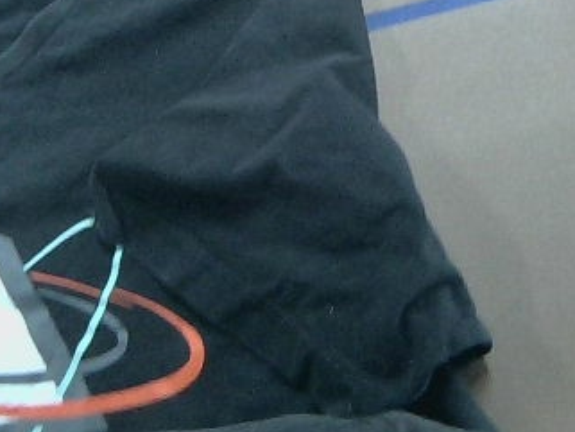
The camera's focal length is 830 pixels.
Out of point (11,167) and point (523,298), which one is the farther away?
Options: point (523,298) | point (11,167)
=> point (11,167)
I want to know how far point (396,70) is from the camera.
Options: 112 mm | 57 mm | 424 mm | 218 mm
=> 424 mm
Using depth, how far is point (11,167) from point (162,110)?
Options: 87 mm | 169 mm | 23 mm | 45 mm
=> 87 mm
